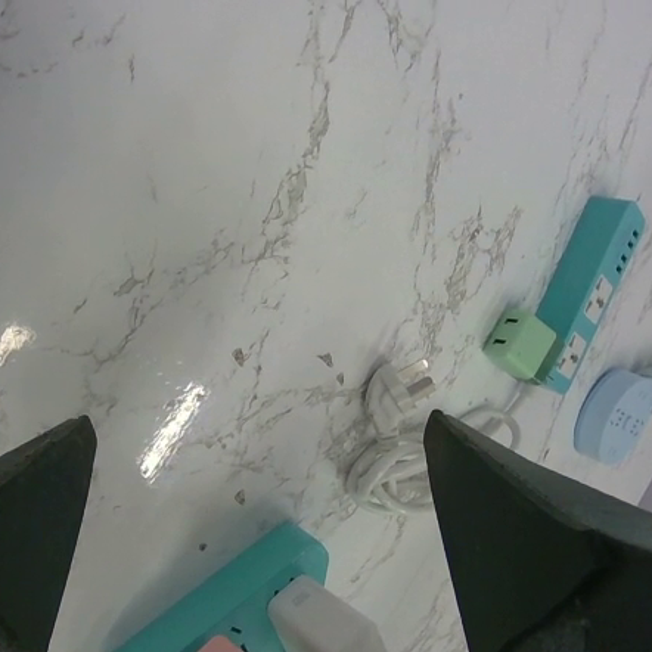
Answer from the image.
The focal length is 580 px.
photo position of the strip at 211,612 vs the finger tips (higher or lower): lower
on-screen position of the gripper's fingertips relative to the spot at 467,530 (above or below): above
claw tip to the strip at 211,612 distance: 19.9 centimetres
